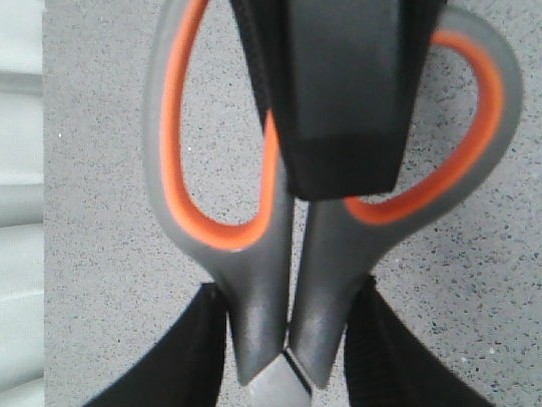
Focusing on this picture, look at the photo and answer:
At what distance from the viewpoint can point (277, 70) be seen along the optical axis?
71mm

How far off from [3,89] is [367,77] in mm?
531

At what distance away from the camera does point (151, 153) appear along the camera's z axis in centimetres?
9.7

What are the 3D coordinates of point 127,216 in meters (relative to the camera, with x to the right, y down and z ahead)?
(-0.131, 0.011, 0.460)

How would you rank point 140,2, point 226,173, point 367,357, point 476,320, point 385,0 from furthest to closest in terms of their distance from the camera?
point 140,2 → point 226,173 → point 476,320 → point 367,357 → point 385,0

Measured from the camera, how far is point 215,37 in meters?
0.404

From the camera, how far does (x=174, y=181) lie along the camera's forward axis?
0.099 m

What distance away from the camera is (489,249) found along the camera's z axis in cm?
29.7

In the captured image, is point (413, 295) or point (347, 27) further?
point (413, 295)

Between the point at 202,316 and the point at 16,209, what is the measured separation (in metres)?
0.494

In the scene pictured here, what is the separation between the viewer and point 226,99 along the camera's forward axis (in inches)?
15.73

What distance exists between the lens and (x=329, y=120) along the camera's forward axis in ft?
0.246

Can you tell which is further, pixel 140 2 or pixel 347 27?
pixel 140 2

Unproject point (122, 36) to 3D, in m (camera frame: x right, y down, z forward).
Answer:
(-0.137, -0.155, 0.461)

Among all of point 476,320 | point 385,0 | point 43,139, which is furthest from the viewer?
point 43,139

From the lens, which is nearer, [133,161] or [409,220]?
[409,220]

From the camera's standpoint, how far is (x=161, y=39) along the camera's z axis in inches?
3.50

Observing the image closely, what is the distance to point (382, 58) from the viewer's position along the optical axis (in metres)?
0.068

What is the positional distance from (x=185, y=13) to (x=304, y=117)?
2.9 centimetres

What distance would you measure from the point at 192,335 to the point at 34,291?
0.487 meters

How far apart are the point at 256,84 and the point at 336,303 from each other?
0.053m

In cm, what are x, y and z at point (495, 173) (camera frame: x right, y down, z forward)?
(13.5, -1.8, 29.4)
